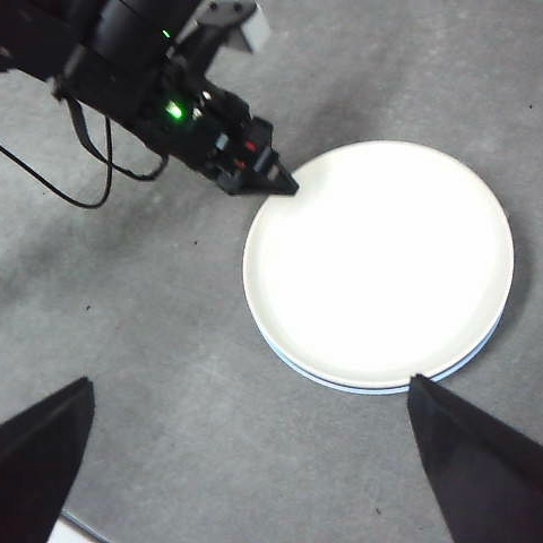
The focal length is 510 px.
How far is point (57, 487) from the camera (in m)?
0.103
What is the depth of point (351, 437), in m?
0.374
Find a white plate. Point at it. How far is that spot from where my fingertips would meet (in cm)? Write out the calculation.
Where the fingertips would meet: at (255, 392), depth ≈ 12.3 cm
White plate: at (379, 272), depth ≈ 42.5 cm
Forward = object depth - fingertip depth = 42.5 - 12.3 = 30.2 cm
Right of the fingertips ≈ 10.6 cm
Down from the fingertips ≈ -2.8 cm
Straight-line distance = sqrt(forward^2 + right^2 + down^2) = sqrt(30.2^2 + 10.6^2 + (-2.8)^2) = 32.1 cm
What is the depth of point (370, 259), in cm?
43.2
